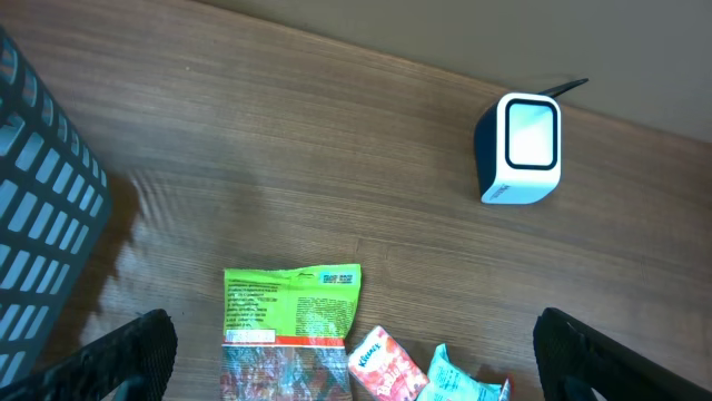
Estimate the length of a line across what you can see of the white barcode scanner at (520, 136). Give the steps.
Actual span ≈ 10.3 cm
Edge pixels: (477, 124), (560, 148)
Span in the image = √((560 - 477)² + (148 - 124)²) = 86 px
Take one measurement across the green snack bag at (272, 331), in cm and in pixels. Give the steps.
Actual span ≈ 12.0 cm
Edge pixels: (223, 330), (346, 333)
Span in the image = √((346 - 223)² + (333 - 330)²) = 123 px
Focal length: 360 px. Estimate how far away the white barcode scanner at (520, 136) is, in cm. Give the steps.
Depth = focal length × actual span / span in the image = 360 × 10.3 / 86 = 43.1 cm
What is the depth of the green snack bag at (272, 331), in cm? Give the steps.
Depth = focal length × actual span / span in the image = 360 × 12.0 / 123 = 35.1 cm
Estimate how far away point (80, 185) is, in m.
0.314
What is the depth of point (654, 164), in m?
0.562
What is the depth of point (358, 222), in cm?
43.7
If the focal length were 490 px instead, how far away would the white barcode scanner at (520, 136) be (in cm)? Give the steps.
Depth = focal length × actual span / span in the image = 490 × 10.3 / 86 = 58.7 cm
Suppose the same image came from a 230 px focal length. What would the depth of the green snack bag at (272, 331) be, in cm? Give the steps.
Depth = focal length × actual span / span in the image = 230 × 12.0 / 123 = 22.4 cm
